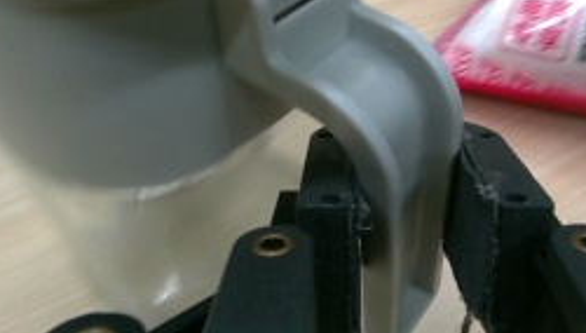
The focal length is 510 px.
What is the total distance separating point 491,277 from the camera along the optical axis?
7.3 centimetres

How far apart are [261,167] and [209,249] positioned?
3.6 cm

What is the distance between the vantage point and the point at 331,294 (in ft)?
0.250

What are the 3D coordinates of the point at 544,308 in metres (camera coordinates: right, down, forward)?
(0.036, 0.020, 0.070)

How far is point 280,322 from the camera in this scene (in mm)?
57

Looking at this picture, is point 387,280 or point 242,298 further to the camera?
point 387,280

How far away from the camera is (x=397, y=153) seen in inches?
3.24

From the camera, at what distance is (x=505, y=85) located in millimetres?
180

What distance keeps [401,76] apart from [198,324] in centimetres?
4.8

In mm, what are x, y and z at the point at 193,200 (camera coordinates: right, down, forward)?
(-32, 11, 177)

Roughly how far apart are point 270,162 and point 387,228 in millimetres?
106

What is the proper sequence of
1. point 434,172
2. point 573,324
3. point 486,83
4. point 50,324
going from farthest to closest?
1. point 486,83
2. point 50,324
3. point 434,172
4. point 573,324

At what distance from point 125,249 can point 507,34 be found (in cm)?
14.7

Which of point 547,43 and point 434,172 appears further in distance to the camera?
point 547,43

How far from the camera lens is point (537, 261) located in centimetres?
7.0

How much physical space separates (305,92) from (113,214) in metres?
0.119

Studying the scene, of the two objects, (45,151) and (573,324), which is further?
(45,151)

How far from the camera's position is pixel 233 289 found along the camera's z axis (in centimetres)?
6.3

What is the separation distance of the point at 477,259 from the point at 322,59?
0.131 feet

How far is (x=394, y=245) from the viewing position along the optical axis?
0.280ft

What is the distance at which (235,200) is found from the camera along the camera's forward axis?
0.176m

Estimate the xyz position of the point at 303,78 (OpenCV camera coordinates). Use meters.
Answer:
(0.002, -0.013, 0.075)

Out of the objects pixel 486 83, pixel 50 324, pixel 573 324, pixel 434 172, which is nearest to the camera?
pixel 573 324
